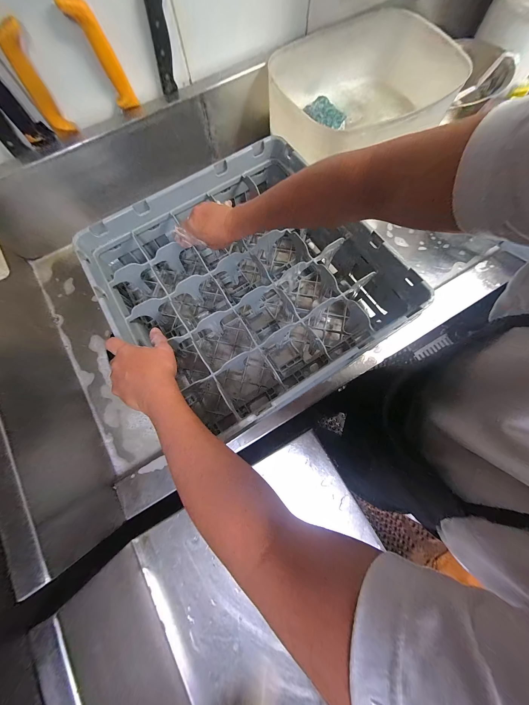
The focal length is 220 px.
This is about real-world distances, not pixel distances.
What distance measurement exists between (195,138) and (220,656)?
3.435 feet

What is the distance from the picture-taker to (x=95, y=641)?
30.5 centimetres

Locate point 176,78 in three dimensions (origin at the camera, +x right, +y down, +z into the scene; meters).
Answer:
(-0.187, -0.583, 0.473)

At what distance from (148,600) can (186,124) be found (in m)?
0.966

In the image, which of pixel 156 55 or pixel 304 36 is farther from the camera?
pixel 304 36

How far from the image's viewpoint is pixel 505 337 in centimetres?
20.7

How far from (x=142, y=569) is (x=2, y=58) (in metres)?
0.888

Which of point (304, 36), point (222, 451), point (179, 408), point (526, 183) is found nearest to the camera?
point (526, 183)

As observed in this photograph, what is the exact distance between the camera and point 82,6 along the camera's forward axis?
0.340 m

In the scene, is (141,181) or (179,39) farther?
(141,181)

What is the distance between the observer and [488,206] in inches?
7.33

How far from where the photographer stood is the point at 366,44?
533 millimetres

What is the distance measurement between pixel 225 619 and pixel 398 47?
1.266 metres

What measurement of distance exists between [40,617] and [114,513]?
14.2cm

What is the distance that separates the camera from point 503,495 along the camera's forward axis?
16.0 cm

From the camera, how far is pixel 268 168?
52.7 centimetres

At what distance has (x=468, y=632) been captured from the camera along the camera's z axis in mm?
112

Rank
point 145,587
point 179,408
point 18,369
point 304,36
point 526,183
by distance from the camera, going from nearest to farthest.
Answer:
point 526,183, point 179,408, point 145,587, point 18,369, point 304,36

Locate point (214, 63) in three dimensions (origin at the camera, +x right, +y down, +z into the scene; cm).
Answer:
(-10.9, -62.7, 48.2)

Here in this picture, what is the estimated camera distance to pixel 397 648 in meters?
0.120

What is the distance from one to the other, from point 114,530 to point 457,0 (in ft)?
4.759

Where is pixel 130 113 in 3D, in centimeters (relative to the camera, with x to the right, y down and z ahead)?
(-28.1, -50.1, 46.7)

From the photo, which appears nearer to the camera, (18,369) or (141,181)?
(18,369)
